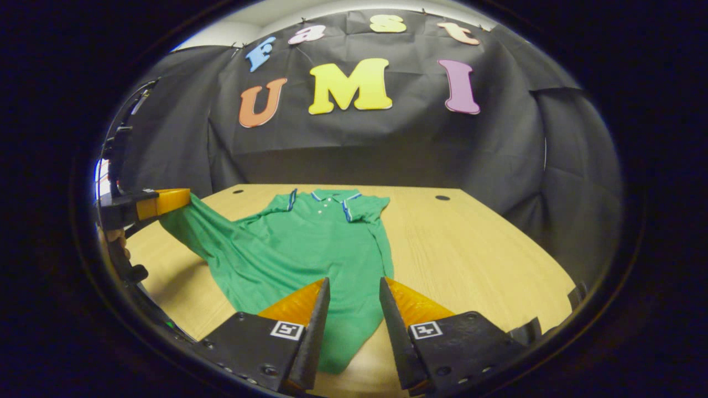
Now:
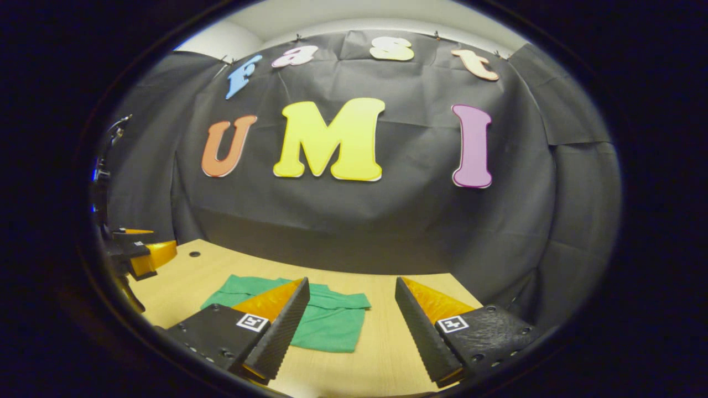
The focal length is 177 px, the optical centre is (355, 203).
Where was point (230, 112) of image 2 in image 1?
[259, 80]
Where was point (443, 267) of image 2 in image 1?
[454, 182]
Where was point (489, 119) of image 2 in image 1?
[470, 69]
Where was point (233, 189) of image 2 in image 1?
[273, 130]
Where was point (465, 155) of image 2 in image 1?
[453, 90]
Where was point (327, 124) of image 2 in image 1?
[347, 76]
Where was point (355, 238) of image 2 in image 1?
[377, 152]
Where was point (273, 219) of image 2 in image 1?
[311, 146]
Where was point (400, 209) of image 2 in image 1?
[409, 127]
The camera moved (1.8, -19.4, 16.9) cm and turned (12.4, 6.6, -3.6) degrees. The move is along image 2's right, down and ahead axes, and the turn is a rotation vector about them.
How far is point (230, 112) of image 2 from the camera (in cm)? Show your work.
Match in image 1: (259, 80)
Lens distortion: too large to triangulate
Depth ≈ 56.9 cm
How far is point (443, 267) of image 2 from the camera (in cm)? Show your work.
Match in image 1: (454, 182)
Lens distortion: too large to triangulate
Depth ≈ 54.5 cm
